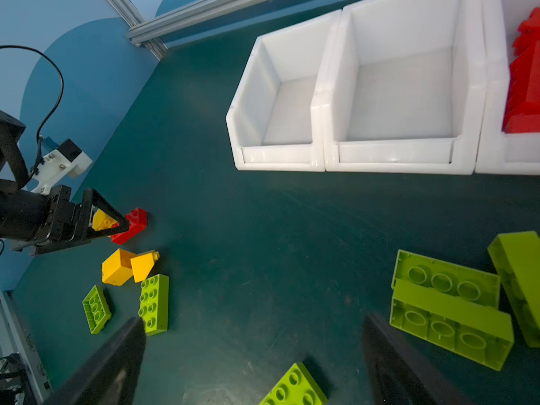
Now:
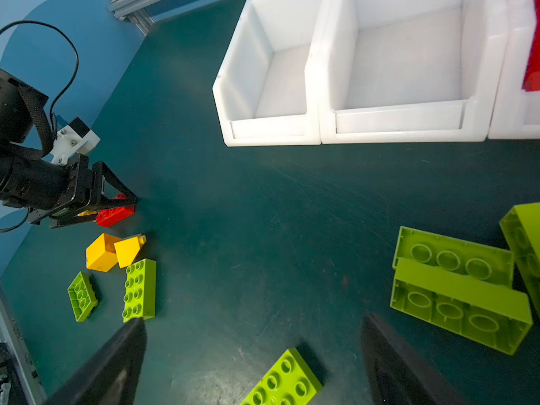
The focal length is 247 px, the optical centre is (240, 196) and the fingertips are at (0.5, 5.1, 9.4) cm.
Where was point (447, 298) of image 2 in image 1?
[440, 317]
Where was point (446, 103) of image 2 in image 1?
[437, 140]
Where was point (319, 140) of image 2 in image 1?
[323, 168]
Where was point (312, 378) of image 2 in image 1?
[317, 390]
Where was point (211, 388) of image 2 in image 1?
[222, 400]
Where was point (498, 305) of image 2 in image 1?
[485, 324]
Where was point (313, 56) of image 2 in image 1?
[318, 93]
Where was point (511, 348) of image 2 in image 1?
[498, 364]
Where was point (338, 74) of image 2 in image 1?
[340, 109]
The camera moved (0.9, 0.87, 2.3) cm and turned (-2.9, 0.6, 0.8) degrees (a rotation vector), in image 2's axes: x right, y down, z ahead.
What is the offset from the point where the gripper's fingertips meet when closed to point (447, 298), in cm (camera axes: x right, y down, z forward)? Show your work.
In image 1: (440, 317)
Lens distortion: small
With the camera's turn undone = (440, 317) rotated by (2.9, -0.6, -0.8) degrees = (433, 298)
Parallax in x = 433 - 447 = -14 px
Pixels from centre = 433 - 240 = 193 px
Depth = (focal length * move right - pixels from centre * move ahead) / parallax = (247 * 0.9 - 193 * 2.3) / (-14) = (222.3 - 443.9) / (-14) = -221.6 / (-14) = 15.8 cm
Right of the camera: about 13.2 cm
Down from the camera: about 6.2 cm
Offset = (right, down, depth) - fingertips = (13.2, 6.2, 15.8) - (0.5, 5.1, 9.4) = (12.7, 1.1, 6.4) cm
If I closed now, would that point be between the fingertips? no
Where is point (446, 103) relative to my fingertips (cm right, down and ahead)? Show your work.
In image 1: (437, 140)
Lens distortion: small, but non-square pixels can throw off triangulation
Depth: about 18.9 cm
Right of the camera: about 15.8 cm
Down from the camera: about -6.6 cm
Offset = (right, down, depth) - fingertips = (15.8, -6.6, 18.9) - (0.5, 5.1, 9.4) = (15.3, -11.7, 9.5) cm
If I closed now, would that point be between the fingertips? no
